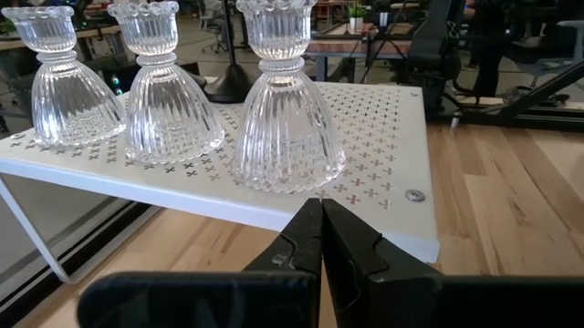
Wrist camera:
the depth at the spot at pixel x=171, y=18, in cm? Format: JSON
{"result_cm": 19}
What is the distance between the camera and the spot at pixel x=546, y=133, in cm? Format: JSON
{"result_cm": 58}
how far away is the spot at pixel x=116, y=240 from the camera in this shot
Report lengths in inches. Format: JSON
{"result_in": 14}
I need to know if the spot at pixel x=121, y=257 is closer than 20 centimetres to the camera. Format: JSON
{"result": false}
